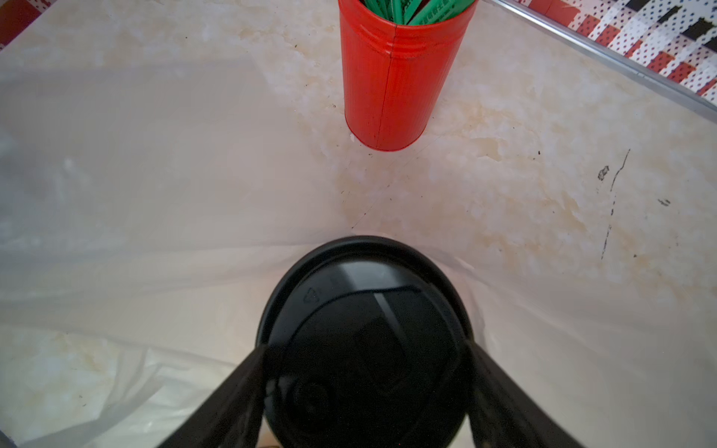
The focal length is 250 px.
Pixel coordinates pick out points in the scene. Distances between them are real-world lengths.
dist pixel (551, 274) to pixel (197, 310): 390 millimetres
dist pixel (291, 195) to pixel (482, 365): 254 millimetres
dist pixel (78, 68) to pixel (637, 145): 726 millimetres
